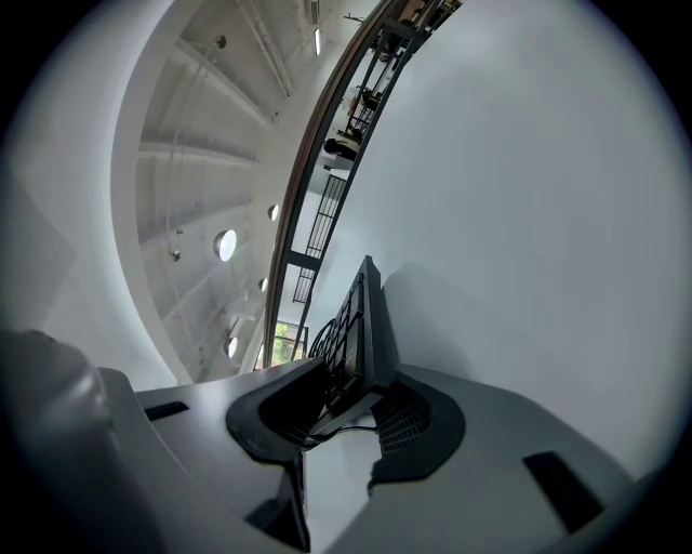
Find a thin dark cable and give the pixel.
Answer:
[343, 426]

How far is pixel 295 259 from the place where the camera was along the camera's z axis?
777 millimetres

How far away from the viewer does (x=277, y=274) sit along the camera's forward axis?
787 mm

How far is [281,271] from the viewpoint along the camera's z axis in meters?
0.787

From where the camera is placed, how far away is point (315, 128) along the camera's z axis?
486 millimetres
